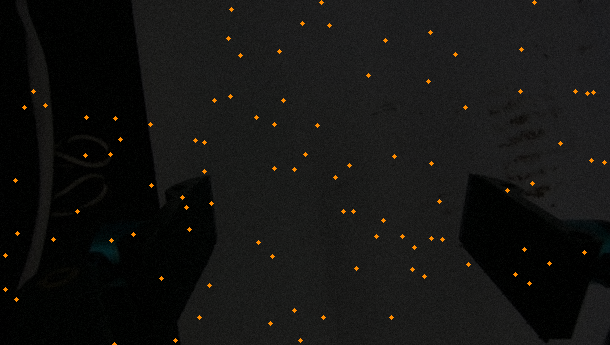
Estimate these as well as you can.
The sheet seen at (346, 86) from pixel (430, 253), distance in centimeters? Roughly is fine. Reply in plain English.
~12 centimeters

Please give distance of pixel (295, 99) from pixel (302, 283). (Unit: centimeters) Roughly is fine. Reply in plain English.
Approximately 12 centimeters.

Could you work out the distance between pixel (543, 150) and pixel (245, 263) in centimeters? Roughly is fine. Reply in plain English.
Just about 20 centimeters.

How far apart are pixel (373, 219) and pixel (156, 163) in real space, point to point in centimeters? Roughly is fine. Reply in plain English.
About 15 centimeters, straight-line.

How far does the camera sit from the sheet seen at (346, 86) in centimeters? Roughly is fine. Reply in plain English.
Estimated at 21 centimeters.

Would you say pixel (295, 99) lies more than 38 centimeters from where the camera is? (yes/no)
No

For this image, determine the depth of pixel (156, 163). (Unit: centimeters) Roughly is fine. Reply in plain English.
I'd say 22 centimeters.

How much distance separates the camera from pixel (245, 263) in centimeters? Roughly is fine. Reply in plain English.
Somewhere near 20 centimeters.

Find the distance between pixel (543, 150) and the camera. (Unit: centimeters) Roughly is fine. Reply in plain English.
It's about 19 centimeters away.

